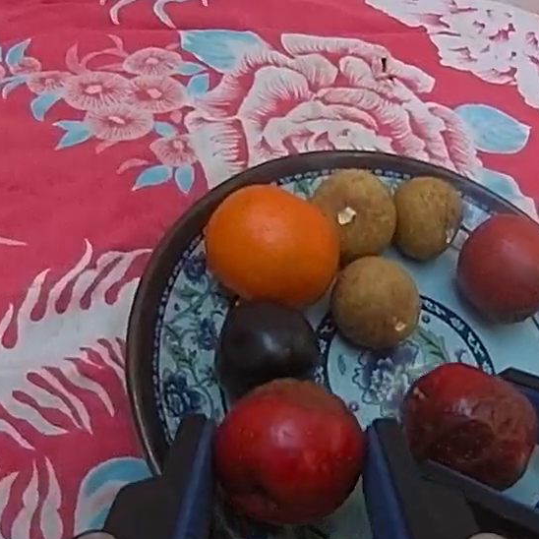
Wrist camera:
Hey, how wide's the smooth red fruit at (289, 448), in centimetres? Around 2.8 cm across.
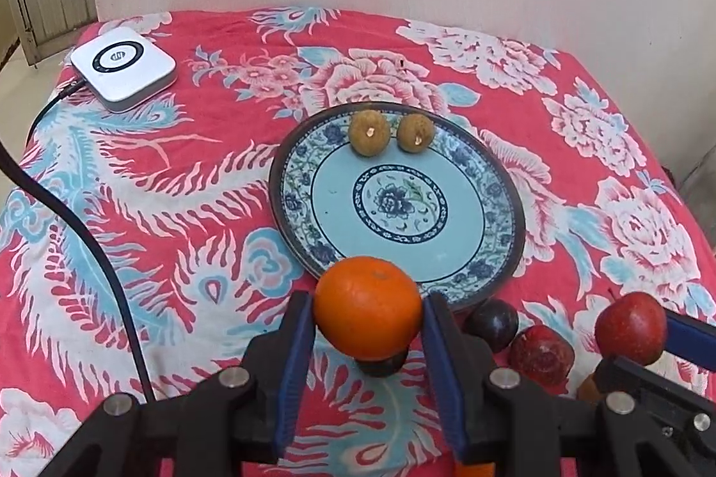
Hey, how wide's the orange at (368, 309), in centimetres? Around 3.2 cm across.
